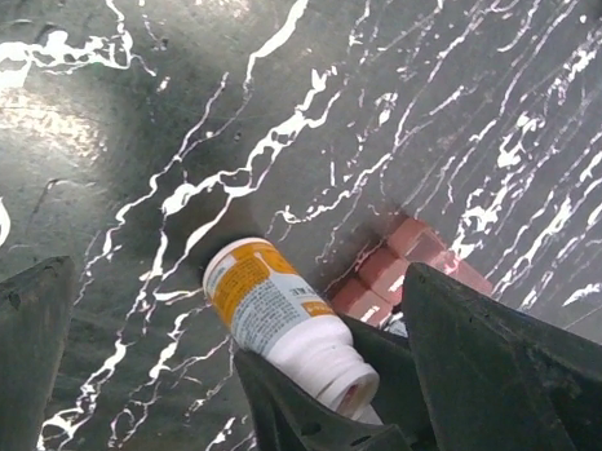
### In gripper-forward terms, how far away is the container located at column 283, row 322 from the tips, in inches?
1.9 inches

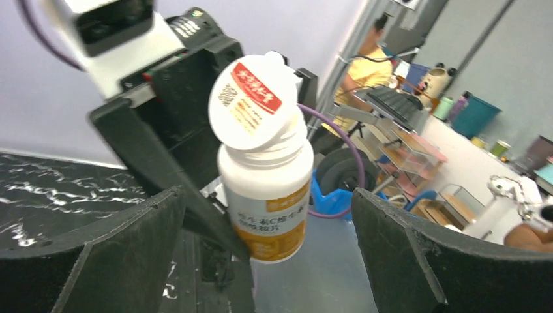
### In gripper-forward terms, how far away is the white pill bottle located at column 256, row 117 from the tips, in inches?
0.2 inches

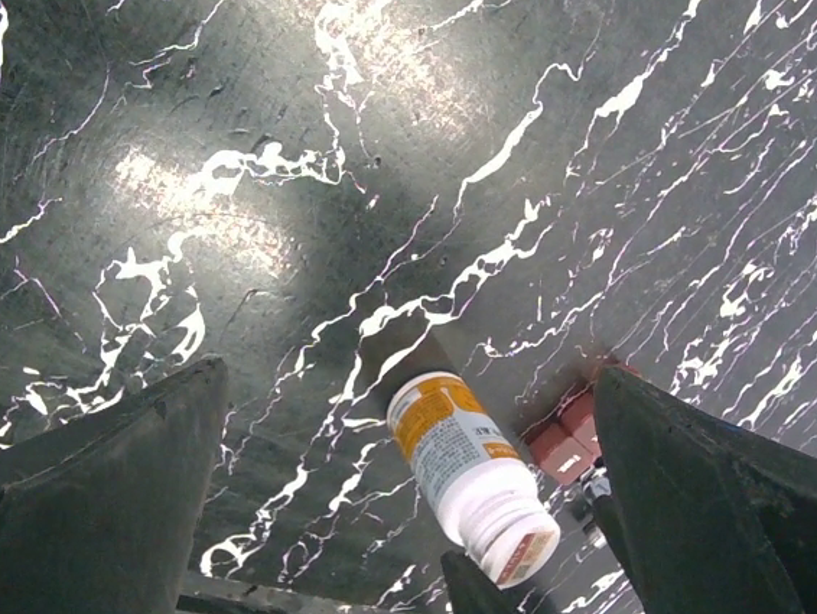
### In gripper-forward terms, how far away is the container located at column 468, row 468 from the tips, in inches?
1.7 inches

